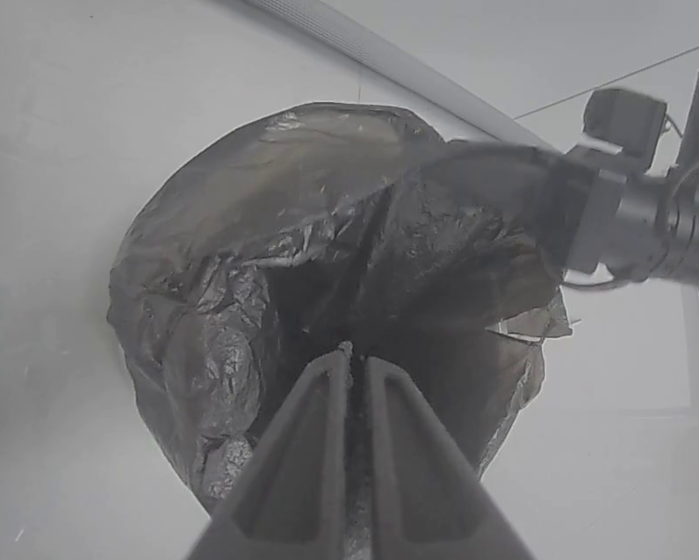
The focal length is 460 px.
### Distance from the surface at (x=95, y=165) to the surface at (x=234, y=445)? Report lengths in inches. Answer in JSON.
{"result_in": 11.9}

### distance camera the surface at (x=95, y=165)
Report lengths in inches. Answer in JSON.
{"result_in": 14.4}

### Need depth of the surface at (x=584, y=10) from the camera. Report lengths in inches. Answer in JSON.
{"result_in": 15.1}

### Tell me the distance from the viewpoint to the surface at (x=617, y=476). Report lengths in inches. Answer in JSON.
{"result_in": 41.1}

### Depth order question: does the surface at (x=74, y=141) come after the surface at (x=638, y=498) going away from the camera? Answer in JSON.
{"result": false}

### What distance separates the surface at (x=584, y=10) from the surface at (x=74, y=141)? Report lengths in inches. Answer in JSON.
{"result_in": 20.5}

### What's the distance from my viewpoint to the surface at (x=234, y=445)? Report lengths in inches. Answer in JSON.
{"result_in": 7.1}

